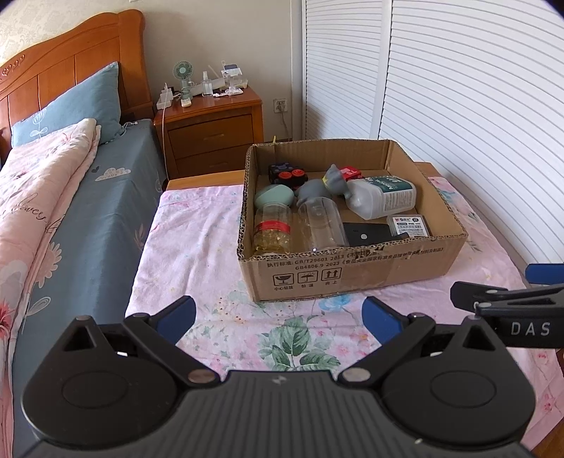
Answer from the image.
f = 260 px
Question: How far is the small fan located at (183, 72) away from the open cardboard box located at (352, 271)?
Answer: 1.204 m.

Question: From where this photo was taken, how far away is the pink floral cloth located at (197, 246)?
Answer: 0.350 m.

Question: Give the depth of the green case located at (273, 195) relative to the camera.
Answer: 0.360 m.

Question: What's the distance between the refill box located at (409, 225) and the dark cube located at (285, 174)?
Answer: 0.193 m.

Question: Based on this photo, what's the distance between the pink floral cloth located at (197, 246) and the grey toy located at (331, 185)?
Answer: 0.198 m.

